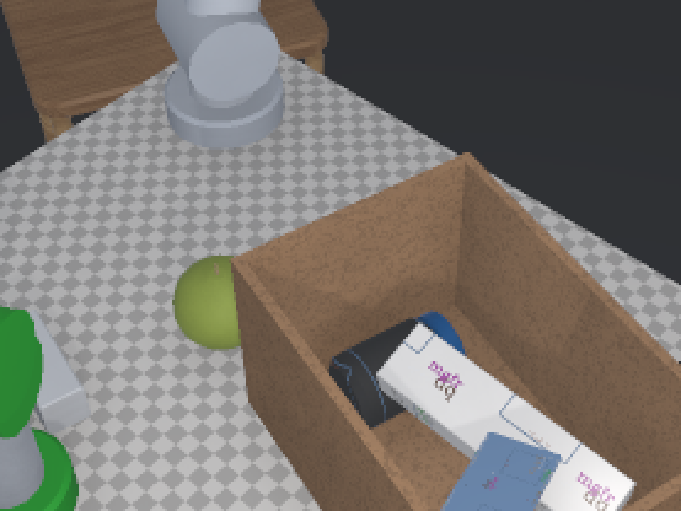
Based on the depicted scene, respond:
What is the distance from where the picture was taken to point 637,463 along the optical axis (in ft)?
2.775

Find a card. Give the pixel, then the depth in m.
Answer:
(497, 490), 0.789 m

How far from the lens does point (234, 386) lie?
38.00 inches

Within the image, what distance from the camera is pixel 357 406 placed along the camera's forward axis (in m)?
0.898

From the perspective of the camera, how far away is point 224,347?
96.3 cm

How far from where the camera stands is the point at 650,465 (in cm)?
83.2

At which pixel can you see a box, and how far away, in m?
(497, 411), 0.835 m

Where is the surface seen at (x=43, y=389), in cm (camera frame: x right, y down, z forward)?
(-22.3, 10.0, 92.1)

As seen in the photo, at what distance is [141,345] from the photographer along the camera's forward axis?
99.5cm

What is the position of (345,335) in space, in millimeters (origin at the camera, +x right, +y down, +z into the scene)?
(5, 62, 953)

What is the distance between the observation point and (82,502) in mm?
900

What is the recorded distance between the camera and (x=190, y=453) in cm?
92.6
